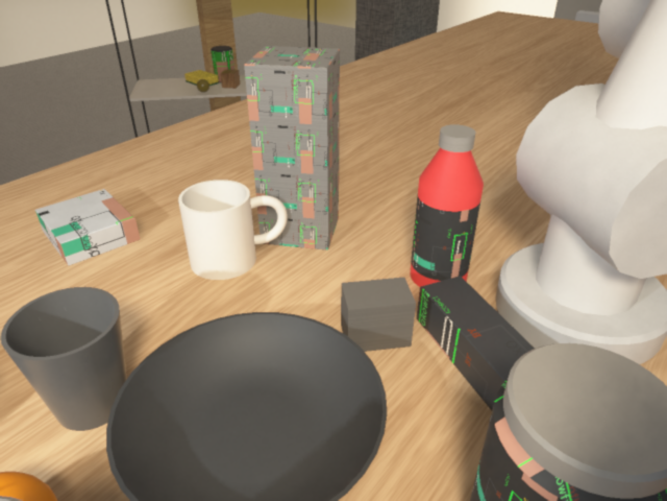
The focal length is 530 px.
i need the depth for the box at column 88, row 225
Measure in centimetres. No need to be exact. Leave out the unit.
57
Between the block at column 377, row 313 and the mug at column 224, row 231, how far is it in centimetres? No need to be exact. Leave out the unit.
17
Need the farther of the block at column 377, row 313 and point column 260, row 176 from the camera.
point column 260, row 176
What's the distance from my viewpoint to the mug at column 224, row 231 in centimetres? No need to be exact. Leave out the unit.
51
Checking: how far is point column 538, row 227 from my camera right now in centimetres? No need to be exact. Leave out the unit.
62
